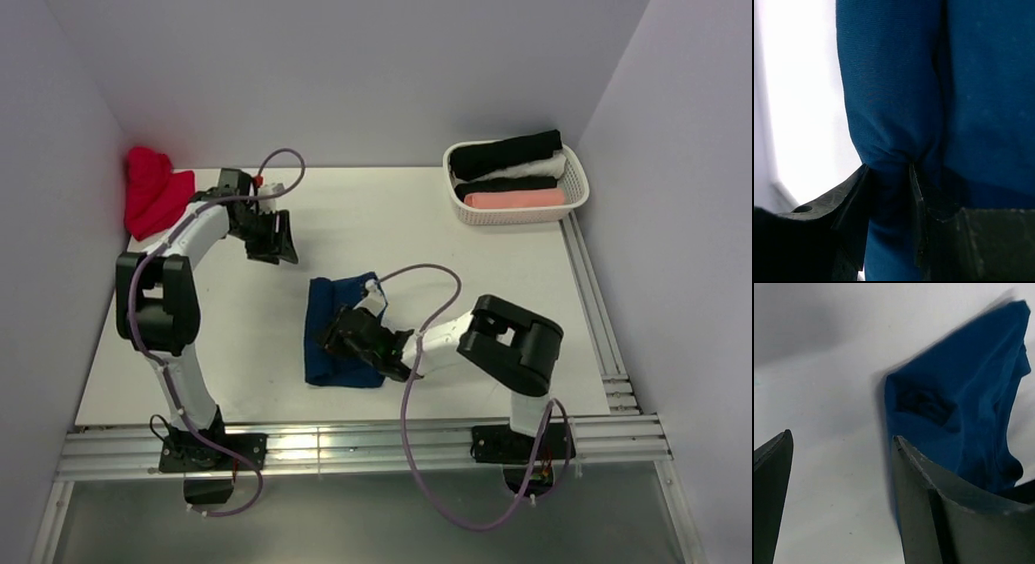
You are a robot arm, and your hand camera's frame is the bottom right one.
Determine the axial distance between the fingertips and the navy t-shirt at [960, 404]. 4 inches
With respect to the gripper, is the navy t-shirt at [960, 404] located on the left or on the right? right
